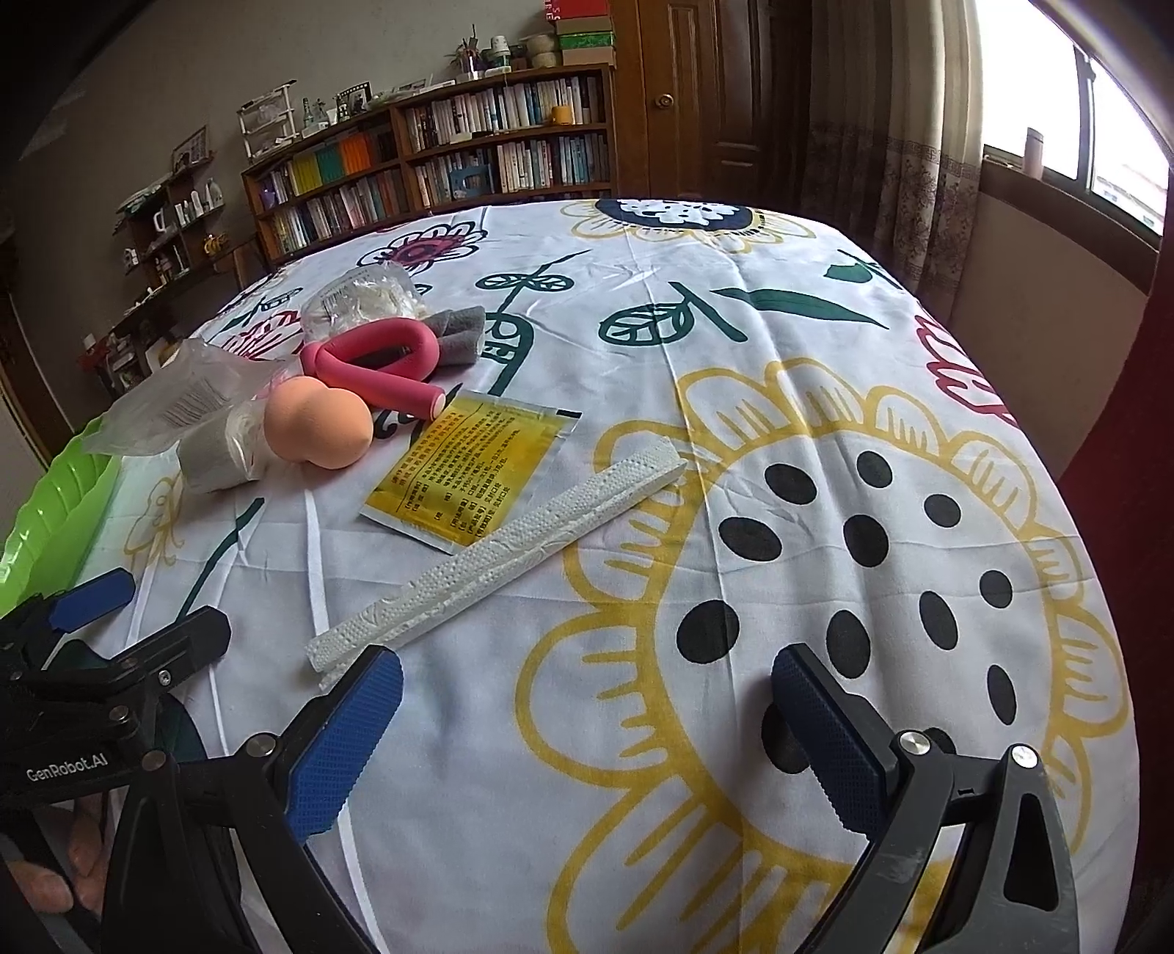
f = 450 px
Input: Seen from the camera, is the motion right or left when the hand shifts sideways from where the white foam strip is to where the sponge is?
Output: left
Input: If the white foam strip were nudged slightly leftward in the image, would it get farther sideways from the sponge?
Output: no
